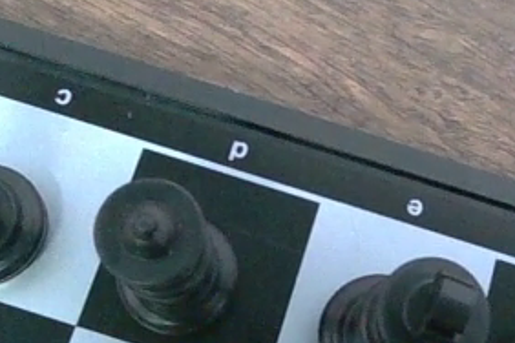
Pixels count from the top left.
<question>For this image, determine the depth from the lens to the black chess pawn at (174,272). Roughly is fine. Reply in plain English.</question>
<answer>It's about 81mm away.</answer>
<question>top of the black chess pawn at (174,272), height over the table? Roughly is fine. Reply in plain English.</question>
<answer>Its top is 56mm up.</answer>
